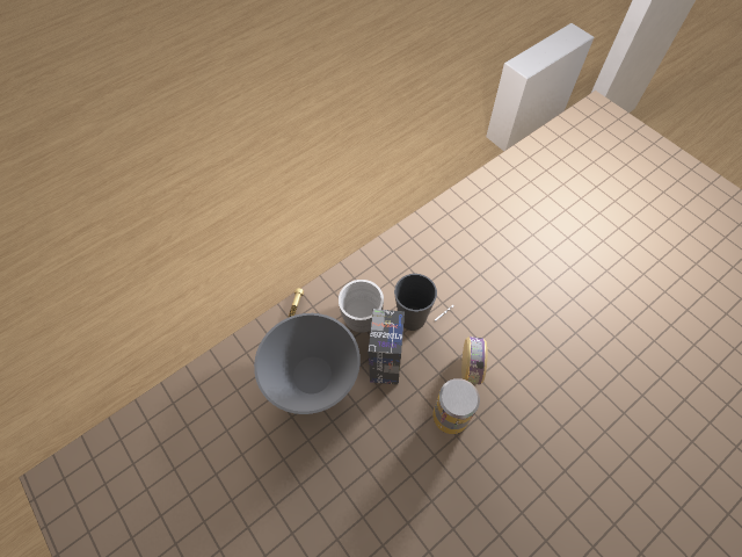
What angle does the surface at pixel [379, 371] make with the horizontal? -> Approximately 90 degrees
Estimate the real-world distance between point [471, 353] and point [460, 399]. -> Approximately 4.1 inches
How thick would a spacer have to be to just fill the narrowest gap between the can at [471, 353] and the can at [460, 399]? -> Approximately 1.0 inches
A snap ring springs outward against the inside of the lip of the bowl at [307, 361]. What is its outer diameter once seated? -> Approximately 7.0 inches
